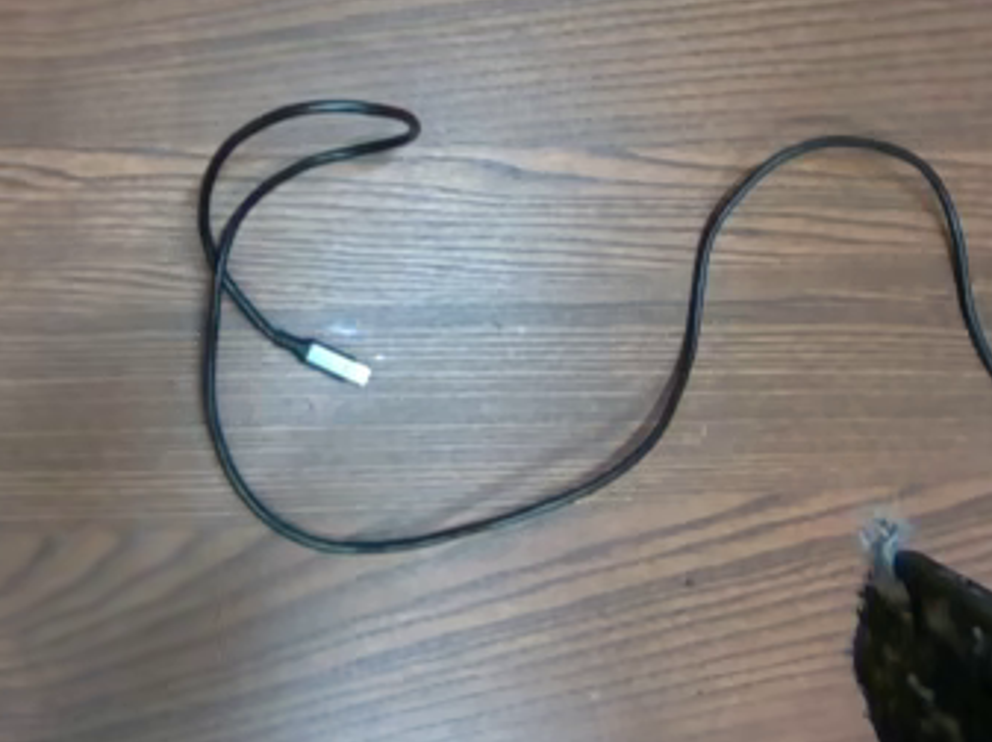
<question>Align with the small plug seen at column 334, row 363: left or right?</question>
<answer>left</answer>
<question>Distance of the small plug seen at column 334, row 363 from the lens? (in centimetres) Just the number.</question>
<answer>41.8</answer>
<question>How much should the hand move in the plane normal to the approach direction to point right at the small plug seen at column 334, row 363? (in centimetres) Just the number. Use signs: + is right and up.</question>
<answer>(-3.1, -15.7)</answer>
